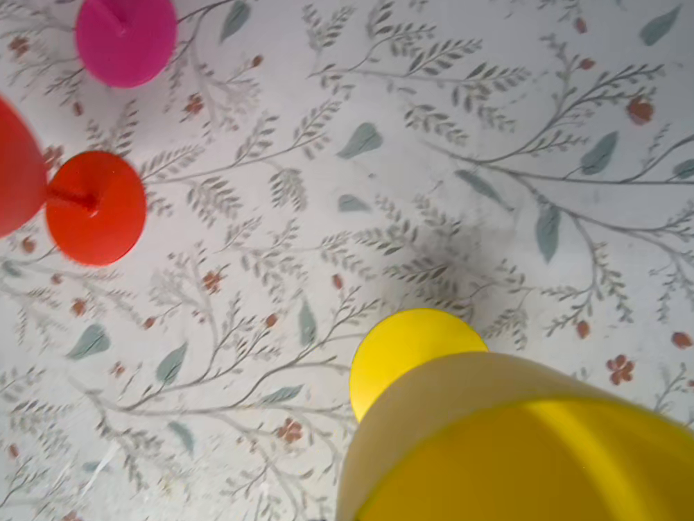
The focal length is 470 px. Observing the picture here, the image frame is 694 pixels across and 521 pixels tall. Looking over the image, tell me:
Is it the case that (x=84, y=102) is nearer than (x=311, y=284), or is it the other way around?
(x=311, y=284)

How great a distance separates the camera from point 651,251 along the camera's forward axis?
0.958 ft

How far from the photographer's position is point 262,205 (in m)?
0.314

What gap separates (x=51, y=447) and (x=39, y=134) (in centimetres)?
20.7

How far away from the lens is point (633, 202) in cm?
29.5

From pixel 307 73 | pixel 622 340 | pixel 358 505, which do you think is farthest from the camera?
pixel 307 73

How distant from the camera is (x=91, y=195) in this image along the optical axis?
32.0 cm

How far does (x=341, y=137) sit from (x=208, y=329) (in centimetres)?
14.9

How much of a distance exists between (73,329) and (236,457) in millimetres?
140

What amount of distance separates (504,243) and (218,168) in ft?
0.638

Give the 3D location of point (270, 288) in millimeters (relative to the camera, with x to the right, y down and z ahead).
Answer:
(-52, 18, 309)

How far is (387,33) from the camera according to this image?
1.034 feet

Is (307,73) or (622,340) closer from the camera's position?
(622,340)

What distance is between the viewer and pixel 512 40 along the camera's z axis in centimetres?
30.8

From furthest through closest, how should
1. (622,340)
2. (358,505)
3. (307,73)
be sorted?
(307,73) > (622,340) > (358,505)

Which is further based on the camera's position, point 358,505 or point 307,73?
point 307,73

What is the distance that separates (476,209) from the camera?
30.2cm

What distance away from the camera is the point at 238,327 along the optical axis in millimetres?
309

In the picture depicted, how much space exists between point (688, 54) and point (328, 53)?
224 millimetres

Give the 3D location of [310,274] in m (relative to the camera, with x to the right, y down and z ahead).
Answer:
(-0.025, 0.009, 0.308)

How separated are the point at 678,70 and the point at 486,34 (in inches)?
4.67

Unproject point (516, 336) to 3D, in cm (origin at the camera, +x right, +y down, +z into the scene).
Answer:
(10.6, 4.5, 29.5)

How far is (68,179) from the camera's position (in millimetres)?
324
